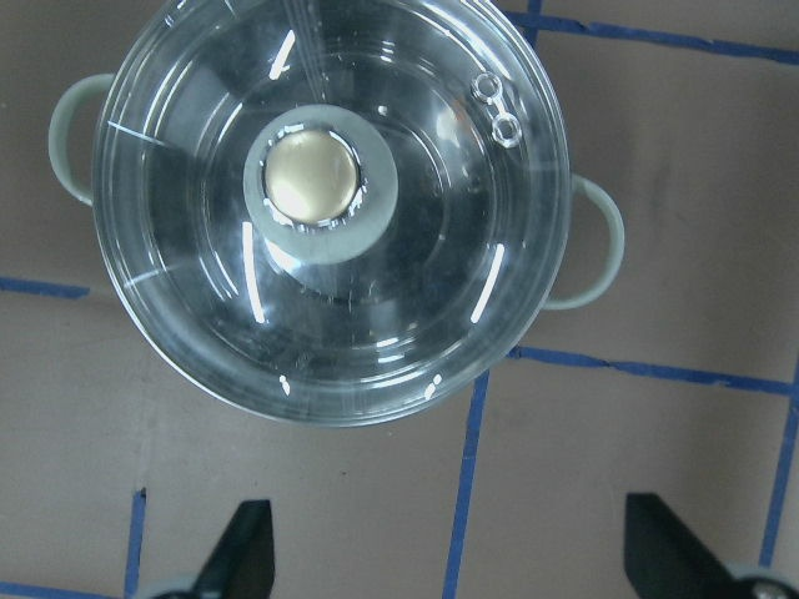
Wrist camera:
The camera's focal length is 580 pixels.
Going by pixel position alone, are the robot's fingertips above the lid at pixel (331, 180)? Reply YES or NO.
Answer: NO.
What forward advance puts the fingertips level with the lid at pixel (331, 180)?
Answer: Roughly 86 millimeters.
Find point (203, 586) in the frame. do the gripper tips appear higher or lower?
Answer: Higher.
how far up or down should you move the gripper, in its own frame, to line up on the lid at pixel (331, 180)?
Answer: 97 millimeters up.
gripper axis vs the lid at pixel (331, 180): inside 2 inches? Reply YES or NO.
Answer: NO.
